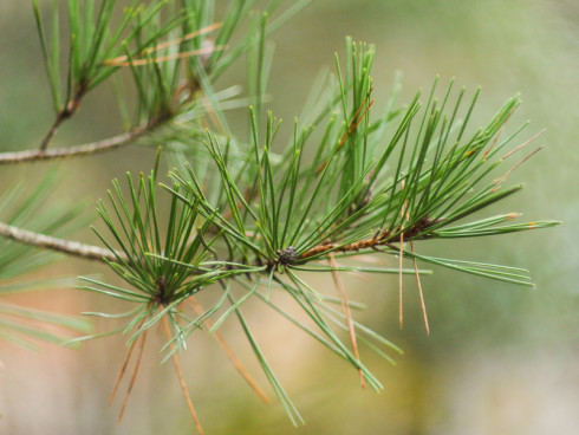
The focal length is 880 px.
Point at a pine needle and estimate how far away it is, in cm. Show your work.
Pixel: (346, 313)
Endpoints: (331, 253), (365, 387)
Apparent size = sqrt((365 - 331)**2 + (387 - 253)**2) = 138 px
Real size ~ 8.0 cm
Distance = focal length * real size / apparent size = 880 * 8.0 / 138 = 51.0 cm
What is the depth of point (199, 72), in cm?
66.3
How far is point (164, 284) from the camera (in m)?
0.511
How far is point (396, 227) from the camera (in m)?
0.492
